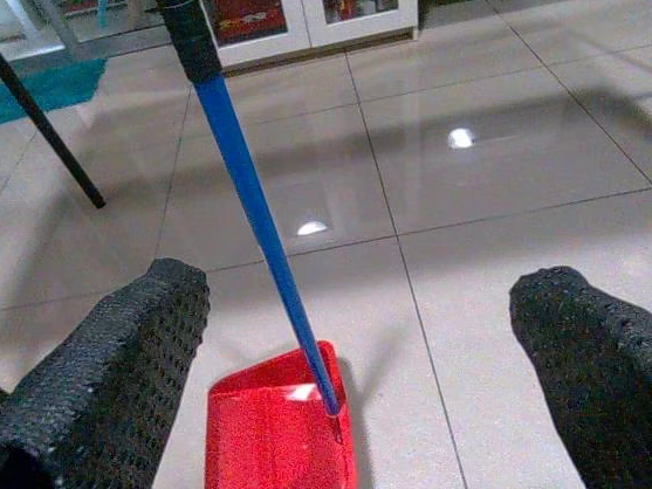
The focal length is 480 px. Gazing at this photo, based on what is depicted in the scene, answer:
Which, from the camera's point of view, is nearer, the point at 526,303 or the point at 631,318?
the point at 631,318

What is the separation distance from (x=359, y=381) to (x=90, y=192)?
0.86 meters

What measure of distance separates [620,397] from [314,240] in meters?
0.97

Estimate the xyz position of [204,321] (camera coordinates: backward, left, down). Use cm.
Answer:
(-10.2, 2.6, 1.7)

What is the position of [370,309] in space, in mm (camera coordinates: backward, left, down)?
(-901, -85, 124)

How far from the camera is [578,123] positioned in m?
1.11

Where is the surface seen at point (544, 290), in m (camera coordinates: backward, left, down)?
(-0.091, -0.043, 0.009)

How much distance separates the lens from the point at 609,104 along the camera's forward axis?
1131 mm

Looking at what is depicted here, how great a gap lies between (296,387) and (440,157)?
64.3 centimetres

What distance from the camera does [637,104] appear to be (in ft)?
3.65

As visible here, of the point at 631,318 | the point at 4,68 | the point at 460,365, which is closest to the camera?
the point at 631,318

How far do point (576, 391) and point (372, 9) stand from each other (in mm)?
1598

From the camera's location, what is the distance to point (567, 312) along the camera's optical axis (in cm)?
8.3

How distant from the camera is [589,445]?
7.8cm

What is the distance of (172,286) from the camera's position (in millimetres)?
85

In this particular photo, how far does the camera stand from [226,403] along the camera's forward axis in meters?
0.82

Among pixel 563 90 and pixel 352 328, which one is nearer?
pixel 352 328

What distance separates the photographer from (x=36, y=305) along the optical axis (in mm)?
1070

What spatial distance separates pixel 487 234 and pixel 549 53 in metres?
0.70

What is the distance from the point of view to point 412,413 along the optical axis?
0.76 metres

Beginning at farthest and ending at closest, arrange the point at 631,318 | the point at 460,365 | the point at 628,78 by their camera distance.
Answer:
1. the point at 628,78
2. the point at 460,365
3. the point at 631,318

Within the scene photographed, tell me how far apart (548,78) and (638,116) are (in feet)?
0.83
